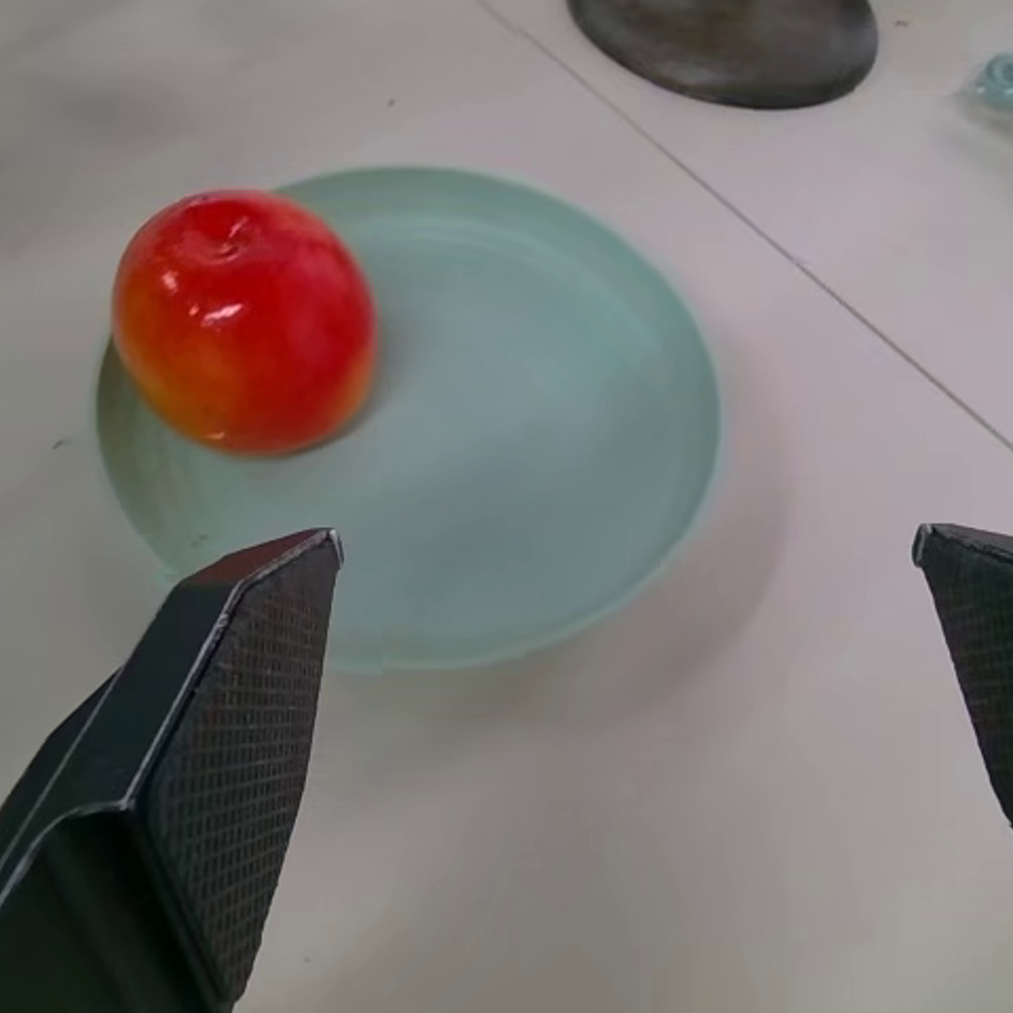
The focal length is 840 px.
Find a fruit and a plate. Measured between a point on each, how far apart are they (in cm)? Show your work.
Fruit: pixel (243, 300), depth ~ 21.3 cm
Plate: pixel (520, 473), depth ~ 27.1 cm
Difference in the image plane ~ 8.3 cm
Depth difference = 27.1 - 21.3 = 5.8 cm
Total distance = sqrt(difference in the image plane**2 + depth difference**2) = sqrt(8.3**2 + 5.8**2) = 10.1 cm
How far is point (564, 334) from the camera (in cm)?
30.3
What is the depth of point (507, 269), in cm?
31.4
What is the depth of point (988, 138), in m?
0.42
